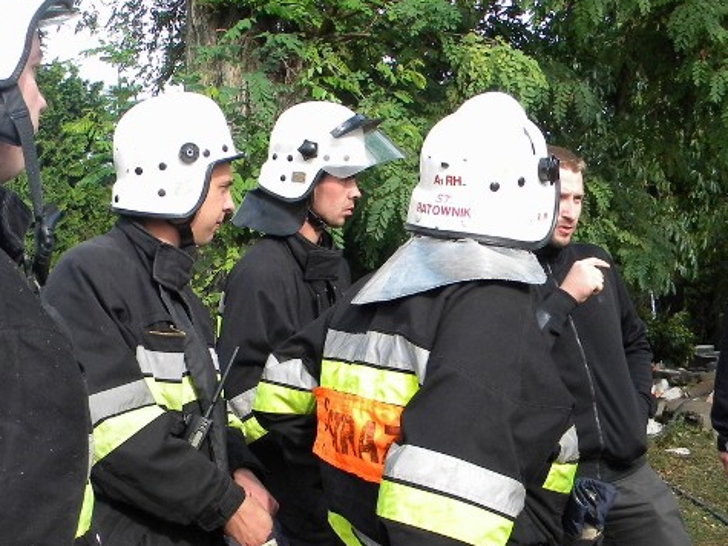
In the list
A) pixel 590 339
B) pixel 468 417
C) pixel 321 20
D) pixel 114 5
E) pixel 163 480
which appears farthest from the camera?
pixel 114 5

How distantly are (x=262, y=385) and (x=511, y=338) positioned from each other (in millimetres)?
976

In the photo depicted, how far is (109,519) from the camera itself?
2.81 meters

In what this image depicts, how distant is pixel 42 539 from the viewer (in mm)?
1452

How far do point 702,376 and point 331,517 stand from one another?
909 centimetres

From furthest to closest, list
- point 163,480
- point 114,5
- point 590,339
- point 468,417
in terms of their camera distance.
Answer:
point 114,5 → point 590,339 → point 163,480 → point 468,417

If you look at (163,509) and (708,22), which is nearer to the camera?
(163,509)

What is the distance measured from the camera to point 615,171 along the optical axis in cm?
817

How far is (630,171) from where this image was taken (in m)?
8.20

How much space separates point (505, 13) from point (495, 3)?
0.32 ft

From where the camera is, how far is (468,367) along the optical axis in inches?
92.5

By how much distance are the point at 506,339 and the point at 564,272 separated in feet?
5.22

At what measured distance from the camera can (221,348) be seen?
12.5 feet

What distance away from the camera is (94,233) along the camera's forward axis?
7.19 metres

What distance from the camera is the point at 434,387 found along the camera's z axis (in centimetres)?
235

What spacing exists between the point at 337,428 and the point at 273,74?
471 cm

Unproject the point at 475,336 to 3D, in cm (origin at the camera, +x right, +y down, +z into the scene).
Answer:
(24, 14, 239)

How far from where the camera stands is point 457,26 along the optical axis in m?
7.49

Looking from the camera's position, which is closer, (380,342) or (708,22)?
(380,342)

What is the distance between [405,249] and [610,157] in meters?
5.80

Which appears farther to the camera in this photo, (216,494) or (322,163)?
(322,163)

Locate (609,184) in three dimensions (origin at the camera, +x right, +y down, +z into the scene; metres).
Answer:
(1.71, -0.61, 7.94)

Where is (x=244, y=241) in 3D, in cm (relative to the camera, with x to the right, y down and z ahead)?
(-74, -19, 672)
